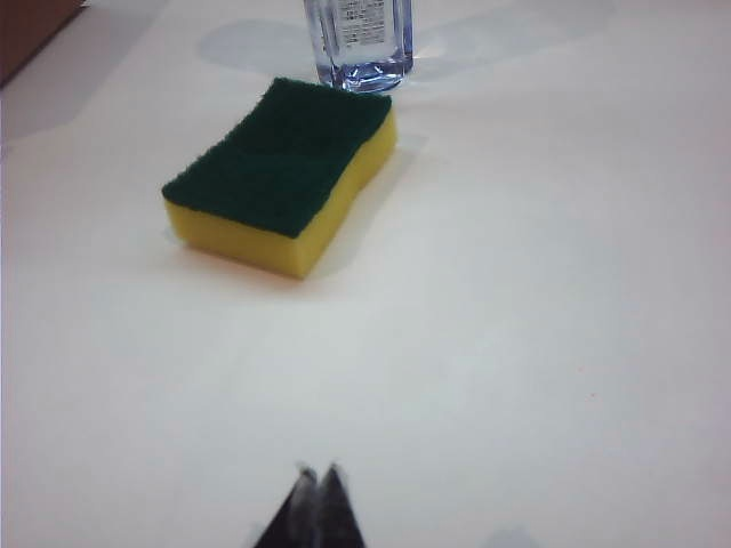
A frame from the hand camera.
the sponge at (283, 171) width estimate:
7 centimeters
